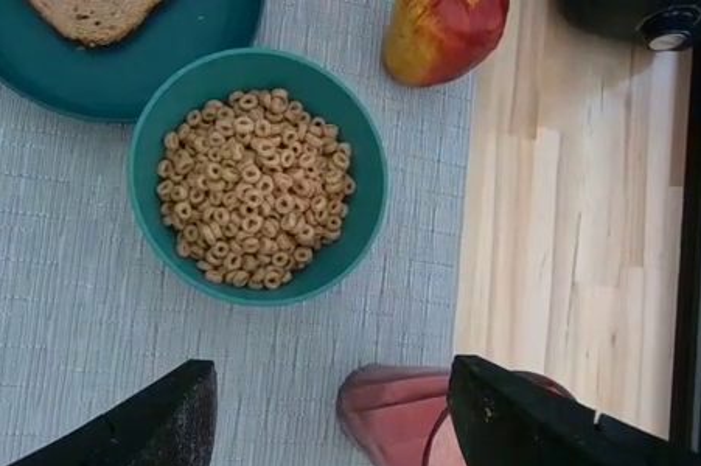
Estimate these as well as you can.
1. How much left-right adjustment before the fingers are lined up with the teal bowl near (148, 142)?
Estimate: 9.3 cm left.
2. gripper pushed 6 cm where it points... still short of the cup near (397, 427)? (Y/N)
Y
3. How much should the claw move across and up or down to aim at the cup near (397, 427)?
Move the gripper 4.1 cm right and 9.4 cm down.
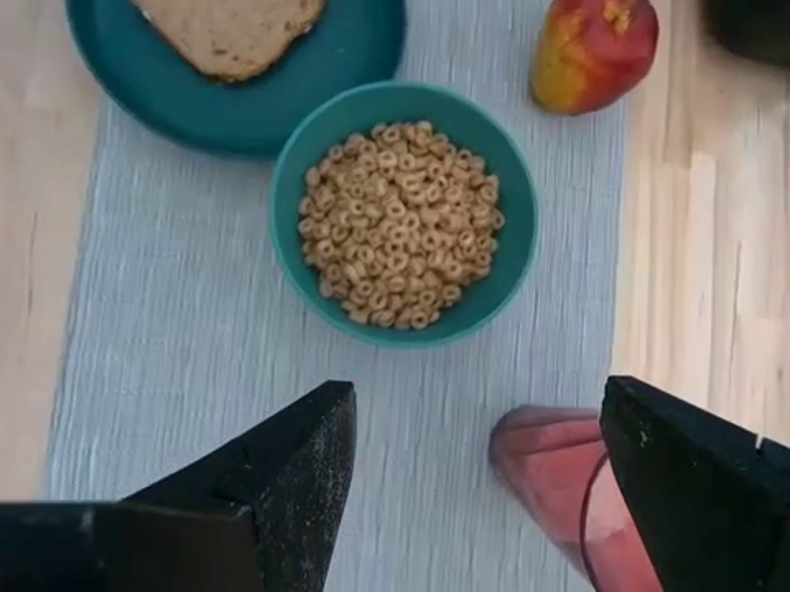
4. How much left-right adjustment before the fingers are lined up with the bowl near (404, 209)?
Estimate: 2.8 cm left.
5. gripper pushed 10 cm where it points... still short of the bowl near (404, 209)? (Y/N)
Y
6. How much should the claw move across and up or down to aim at the cup near (563, 484)?
Move the gripper 4.6 cm right and 10.0 cm down.
